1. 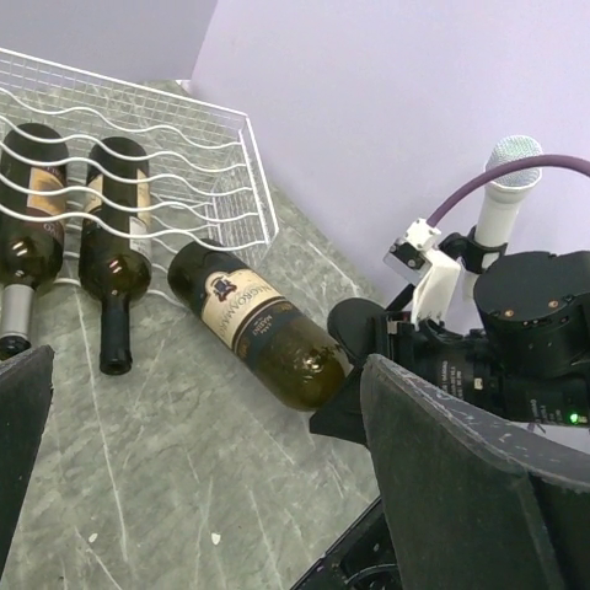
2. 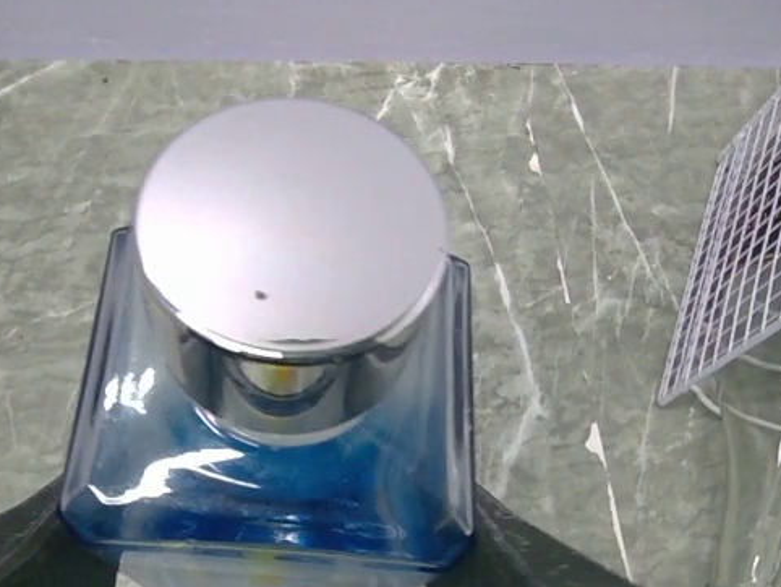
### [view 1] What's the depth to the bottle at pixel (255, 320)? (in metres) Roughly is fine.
0.47

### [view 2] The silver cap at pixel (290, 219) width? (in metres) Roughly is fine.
0.04

